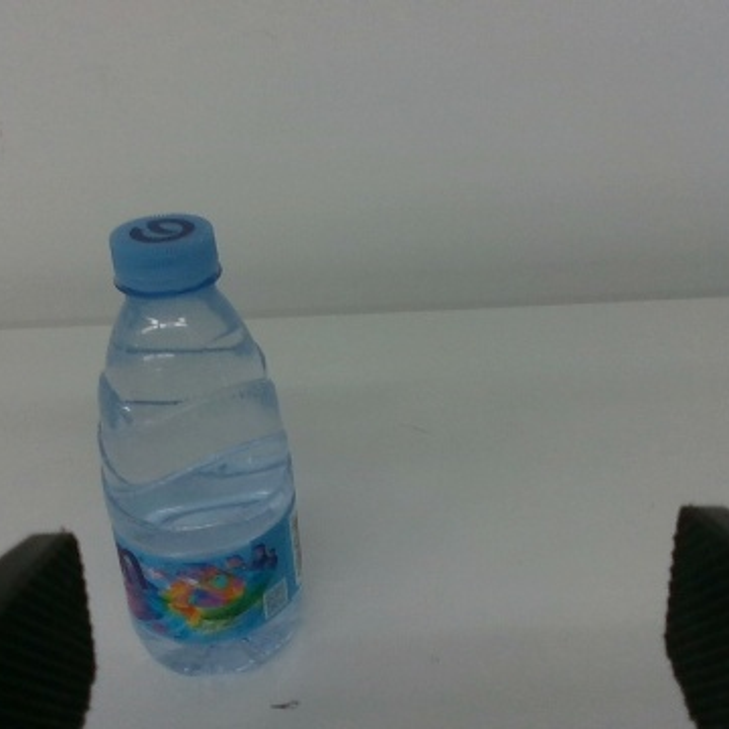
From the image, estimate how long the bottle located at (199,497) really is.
0.159 m.
